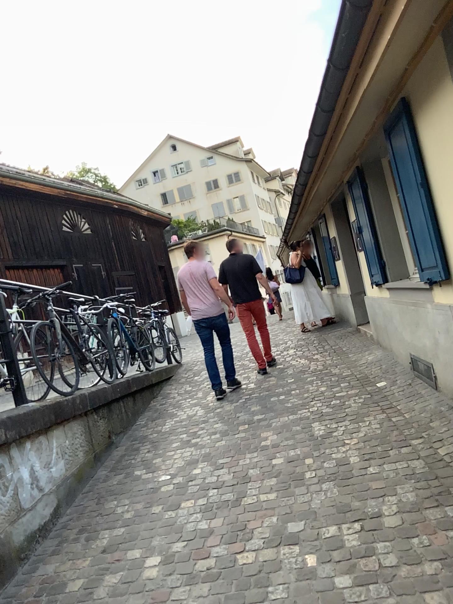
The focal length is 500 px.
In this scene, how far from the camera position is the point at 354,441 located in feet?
12.0

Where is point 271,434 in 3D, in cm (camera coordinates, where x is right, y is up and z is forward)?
(37, -113, 423)

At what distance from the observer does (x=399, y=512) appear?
2.66 metres

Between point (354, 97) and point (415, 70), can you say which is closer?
point (415, 70)

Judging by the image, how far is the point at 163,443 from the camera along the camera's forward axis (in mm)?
4602

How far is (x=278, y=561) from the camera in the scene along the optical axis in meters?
2.50

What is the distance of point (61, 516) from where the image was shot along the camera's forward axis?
353 centimetres

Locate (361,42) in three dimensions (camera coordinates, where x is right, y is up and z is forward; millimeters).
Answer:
(767, 1480, 2885)

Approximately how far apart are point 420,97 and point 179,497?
9.83ft

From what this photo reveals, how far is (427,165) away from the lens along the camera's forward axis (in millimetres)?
3205

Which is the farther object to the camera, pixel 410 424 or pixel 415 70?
pixel 410 424

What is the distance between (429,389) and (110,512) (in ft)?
9.26

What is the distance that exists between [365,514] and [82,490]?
2242mm

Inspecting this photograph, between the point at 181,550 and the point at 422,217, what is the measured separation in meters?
2.65

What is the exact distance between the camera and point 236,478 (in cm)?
352

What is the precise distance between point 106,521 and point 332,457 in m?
1.58

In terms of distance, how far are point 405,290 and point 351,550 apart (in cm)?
250

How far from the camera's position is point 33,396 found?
3.81 meters

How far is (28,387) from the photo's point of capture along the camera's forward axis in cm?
391

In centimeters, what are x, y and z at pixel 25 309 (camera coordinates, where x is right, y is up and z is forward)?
(-166, -7, 415)
